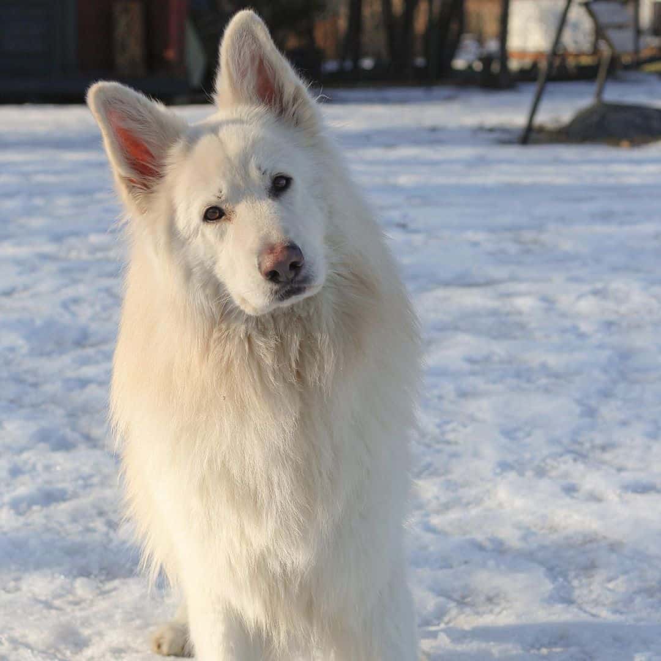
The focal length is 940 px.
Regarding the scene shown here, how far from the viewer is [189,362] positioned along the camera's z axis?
2311 mm

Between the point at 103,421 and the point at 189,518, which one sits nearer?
the point at 189,518

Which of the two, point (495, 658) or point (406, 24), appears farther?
point (406, 24)

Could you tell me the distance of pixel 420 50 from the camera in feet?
93.6

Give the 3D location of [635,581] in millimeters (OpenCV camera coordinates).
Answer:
(976, 802, 2994)

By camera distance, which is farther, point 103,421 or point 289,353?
point 103,421

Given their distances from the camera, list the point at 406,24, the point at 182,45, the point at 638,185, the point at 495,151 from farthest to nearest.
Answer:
the point at 406,24 > the point at 182,45 > the point at 495,151 > the point at 638,185

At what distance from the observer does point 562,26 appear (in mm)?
9867

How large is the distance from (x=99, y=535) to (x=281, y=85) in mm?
1734

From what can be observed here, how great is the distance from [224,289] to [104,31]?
14.7 metres

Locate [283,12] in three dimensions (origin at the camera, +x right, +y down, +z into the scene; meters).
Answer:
(-0.94, -6.41, 18.88)

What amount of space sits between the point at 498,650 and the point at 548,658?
0.14 metres

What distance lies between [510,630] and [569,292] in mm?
3303

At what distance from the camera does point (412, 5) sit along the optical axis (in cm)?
1988

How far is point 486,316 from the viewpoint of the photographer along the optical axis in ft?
17.7

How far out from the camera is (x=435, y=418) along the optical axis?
13.7 ft

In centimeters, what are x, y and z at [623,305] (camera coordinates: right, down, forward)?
(172, -15, 550)

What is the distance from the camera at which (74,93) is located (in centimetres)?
1537

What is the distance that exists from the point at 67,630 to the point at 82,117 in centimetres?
1122

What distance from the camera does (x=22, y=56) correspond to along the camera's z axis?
48.5ft

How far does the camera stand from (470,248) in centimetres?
677

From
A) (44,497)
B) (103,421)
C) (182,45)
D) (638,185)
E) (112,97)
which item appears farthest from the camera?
(182,45)

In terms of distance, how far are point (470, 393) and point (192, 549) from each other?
2.34 metres
